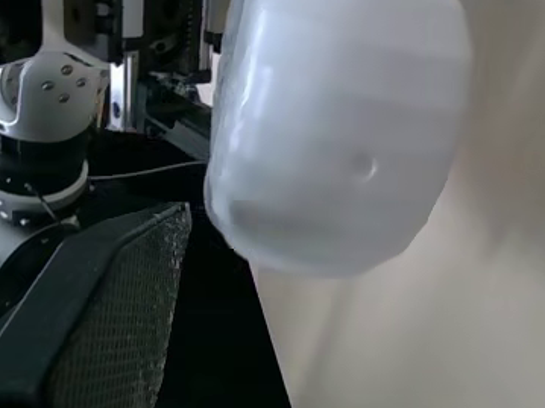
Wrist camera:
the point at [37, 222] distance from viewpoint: 374 millimetres.
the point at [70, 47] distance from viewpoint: 197 millimetres.
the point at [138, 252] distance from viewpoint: 80 millimetres.
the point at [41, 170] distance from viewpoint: 350 millimetres.
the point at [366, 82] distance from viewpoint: 91 millimetres.
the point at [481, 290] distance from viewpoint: 140 millimetres.
